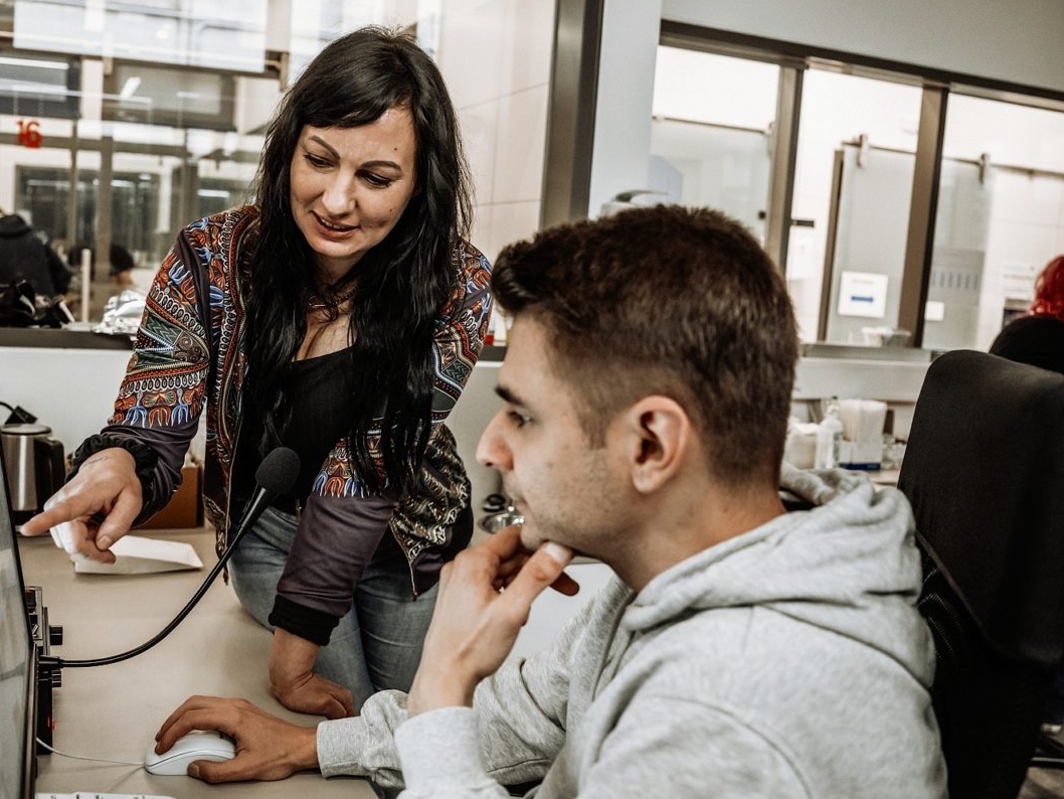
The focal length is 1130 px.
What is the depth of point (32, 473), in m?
2.182
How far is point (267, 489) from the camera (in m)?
1.256
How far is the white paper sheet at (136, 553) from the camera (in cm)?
181.8
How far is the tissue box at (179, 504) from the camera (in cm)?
218.0
